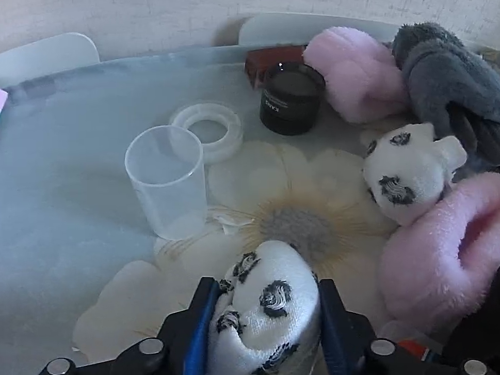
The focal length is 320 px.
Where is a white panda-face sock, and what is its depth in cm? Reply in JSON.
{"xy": [263, 335], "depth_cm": 9.4}
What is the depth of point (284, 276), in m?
0.106
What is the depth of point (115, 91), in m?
0.205
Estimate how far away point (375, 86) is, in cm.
17.4
